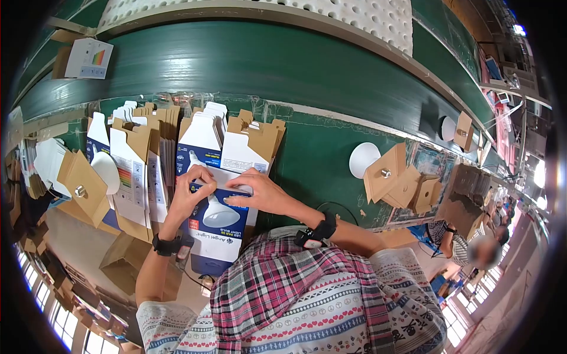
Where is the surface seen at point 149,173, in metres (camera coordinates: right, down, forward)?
(-0.322, 0.010, 0.362)

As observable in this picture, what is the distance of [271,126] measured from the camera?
17.31 inches

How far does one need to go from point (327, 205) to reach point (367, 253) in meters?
0.254

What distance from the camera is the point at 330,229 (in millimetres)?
330

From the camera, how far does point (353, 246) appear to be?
324 mm

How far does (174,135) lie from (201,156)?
0.322ft

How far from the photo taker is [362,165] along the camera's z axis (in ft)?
1.738

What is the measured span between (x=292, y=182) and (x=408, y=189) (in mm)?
473

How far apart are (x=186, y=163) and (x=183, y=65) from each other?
26.0cm

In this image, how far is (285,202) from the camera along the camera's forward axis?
336 mm

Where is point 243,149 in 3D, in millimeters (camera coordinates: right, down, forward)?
(-88, -49, 428)

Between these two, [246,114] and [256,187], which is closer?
[256,187]

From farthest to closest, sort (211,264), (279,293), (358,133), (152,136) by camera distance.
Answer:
(358,133)
(211,264)
(152,136)
(279,293)

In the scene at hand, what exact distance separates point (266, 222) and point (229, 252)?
20.1 centimetres

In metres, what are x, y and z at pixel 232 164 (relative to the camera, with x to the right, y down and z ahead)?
(-0.119, -0.014, 0.439)

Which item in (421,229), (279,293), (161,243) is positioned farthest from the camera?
(421,229)

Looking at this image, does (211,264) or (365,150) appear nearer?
(211,264)

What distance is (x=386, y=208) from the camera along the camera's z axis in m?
0.628

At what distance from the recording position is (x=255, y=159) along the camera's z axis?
1.454ft

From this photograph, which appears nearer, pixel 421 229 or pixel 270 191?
pixel 270 191

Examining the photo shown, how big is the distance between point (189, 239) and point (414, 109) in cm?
81.7

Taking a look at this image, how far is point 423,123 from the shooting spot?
53.6 centimetres

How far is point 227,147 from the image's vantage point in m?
0.420
